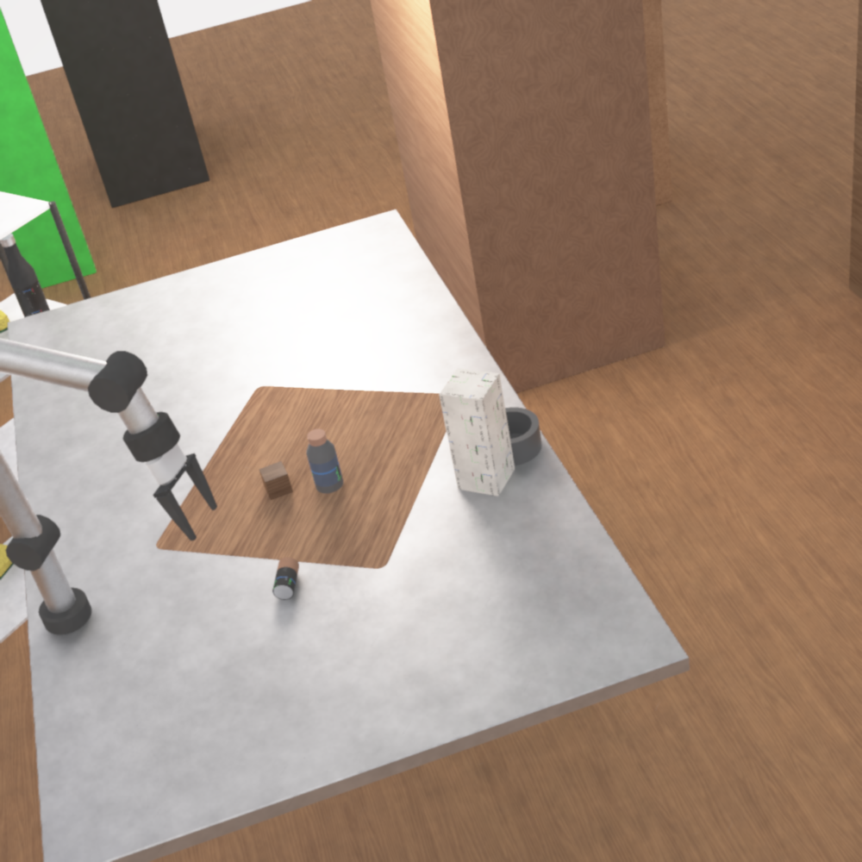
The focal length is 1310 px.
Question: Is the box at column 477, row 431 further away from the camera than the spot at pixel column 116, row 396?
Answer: Yes

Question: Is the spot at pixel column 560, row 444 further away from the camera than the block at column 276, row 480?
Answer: Yes

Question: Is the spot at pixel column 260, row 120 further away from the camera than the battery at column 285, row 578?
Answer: Yes

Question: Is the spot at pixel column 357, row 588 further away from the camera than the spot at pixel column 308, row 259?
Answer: No

